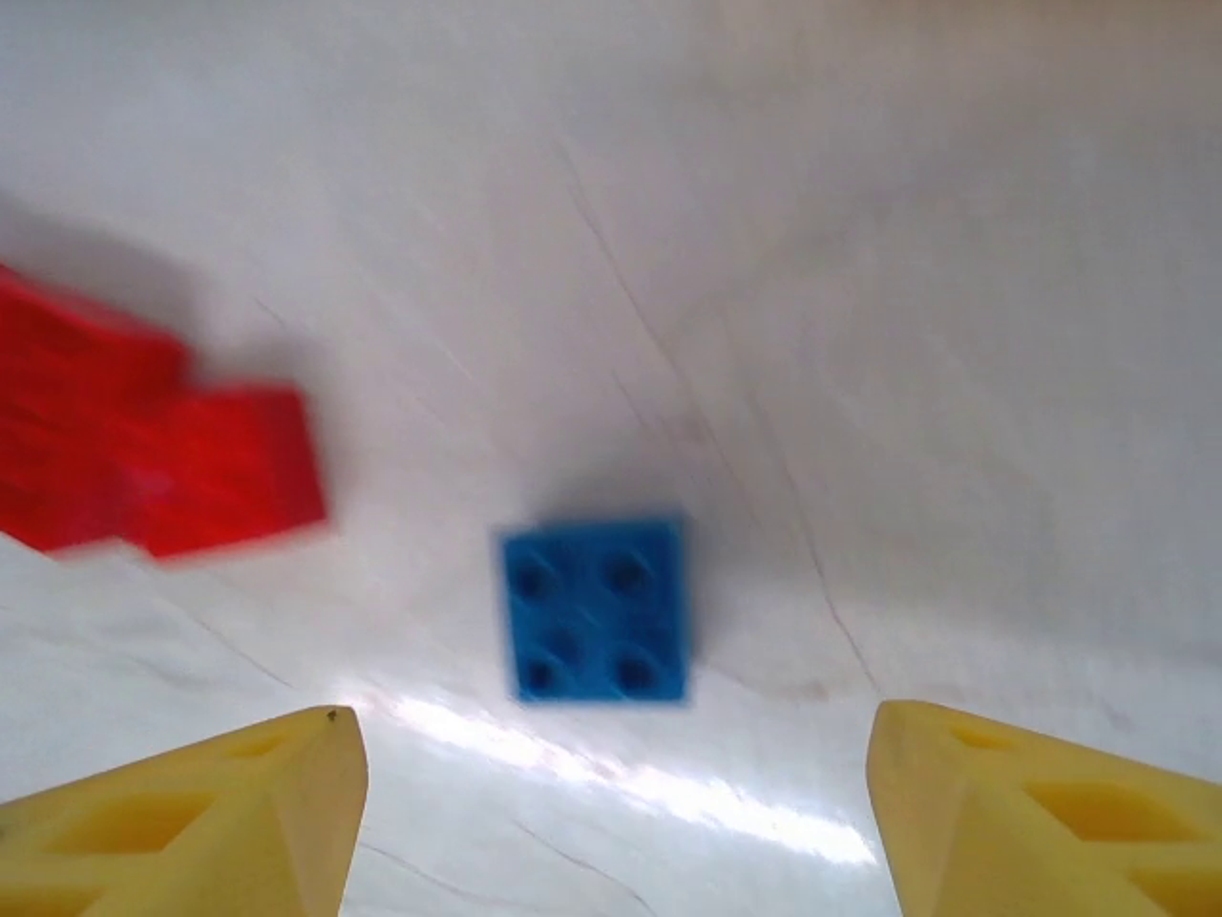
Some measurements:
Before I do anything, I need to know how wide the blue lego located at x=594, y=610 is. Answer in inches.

1.3 in

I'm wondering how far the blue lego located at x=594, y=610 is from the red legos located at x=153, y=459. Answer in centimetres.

9.3 cm

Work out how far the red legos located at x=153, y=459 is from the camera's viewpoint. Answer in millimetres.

147 mm

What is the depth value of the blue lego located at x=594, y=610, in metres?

0.129 m

